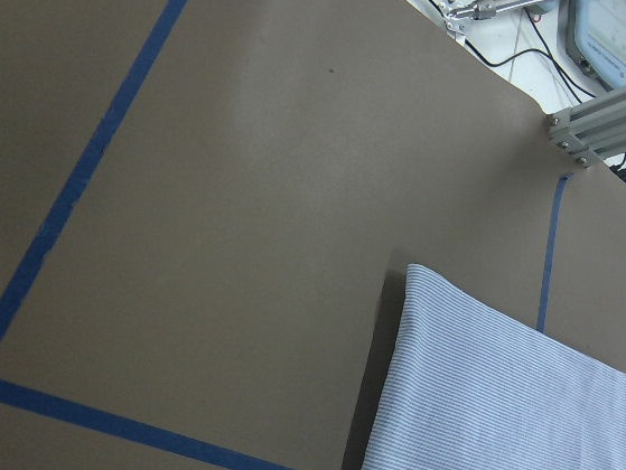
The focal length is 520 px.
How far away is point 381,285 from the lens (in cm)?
39.2

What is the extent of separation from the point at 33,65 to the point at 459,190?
0.33 m

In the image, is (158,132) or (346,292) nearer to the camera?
(158,132)

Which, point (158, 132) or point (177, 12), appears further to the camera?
point (177, 12)

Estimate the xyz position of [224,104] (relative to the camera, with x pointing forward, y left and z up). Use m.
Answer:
(0.354, 0.060, 0.089)

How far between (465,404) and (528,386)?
0.08 meters

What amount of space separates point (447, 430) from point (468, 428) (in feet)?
0.07

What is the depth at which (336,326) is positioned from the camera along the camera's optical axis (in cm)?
36.5

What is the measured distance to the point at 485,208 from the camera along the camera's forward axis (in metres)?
0.47

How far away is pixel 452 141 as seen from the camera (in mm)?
464

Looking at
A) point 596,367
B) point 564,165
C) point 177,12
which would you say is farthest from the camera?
point 564,165

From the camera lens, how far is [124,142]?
0.31m

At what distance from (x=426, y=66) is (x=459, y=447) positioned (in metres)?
0.32

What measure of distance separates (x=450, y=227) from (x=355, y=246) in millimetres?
103

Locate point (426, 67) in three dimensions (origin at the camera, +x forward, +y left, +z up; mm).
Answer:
(466, -102, 151)

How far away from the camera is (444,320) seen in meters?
0.41

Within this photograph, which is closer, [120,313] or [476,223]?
[120,313]

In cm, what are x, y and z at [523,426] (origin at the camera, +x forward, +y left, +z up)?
(43.6, -17.7, -16.2)

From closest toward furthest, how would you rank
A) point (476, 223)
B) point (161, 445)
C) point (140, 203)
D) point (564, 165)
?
1. point (161, 445)
2. point (140, 203)
3. point (476, 223)
4. point (564, 165)

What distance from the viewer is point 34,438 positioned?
262mm

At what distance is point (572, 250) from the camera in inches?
20.64

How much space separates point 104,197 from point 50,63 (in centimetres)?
8.4

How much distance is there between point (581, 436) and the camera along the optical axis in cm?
47.0
